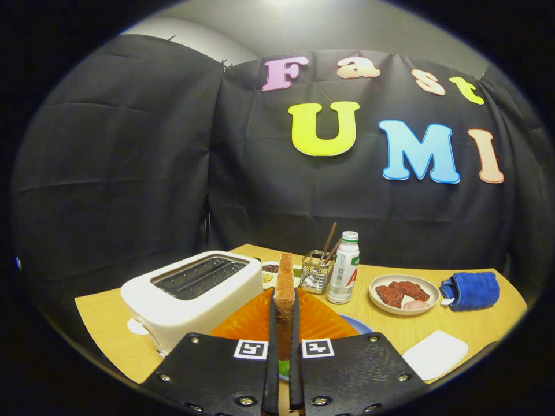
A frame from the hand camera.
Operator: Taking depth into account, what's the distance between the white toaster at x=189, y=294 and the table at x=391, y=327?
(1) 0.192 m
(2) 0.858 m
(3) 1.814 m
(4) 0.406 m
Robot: (4)
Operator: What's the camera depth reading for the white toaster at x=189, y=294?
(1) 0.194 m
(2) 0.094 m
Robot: (1)
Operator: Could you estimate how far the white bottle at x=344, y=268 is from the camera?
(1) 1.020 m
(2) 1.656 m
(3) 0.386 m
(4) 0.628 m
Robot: (3)
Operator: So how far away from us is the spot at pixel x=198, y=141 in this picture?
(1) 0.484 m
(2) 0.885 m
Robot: (2)
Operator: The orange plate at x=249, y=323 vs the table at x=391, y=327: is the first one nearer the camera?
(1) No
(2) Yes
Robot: (2)
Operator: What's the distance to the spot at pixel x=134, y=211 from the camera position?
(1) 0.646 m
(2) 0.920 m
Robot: (1)
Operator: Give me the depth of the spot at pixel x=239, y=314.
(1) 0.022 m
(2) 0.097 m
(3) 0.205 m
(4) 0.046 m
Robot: (2)
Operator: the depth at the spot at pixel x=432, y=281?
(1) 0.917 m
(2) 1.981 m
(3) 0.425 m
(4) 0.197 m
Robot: (3)
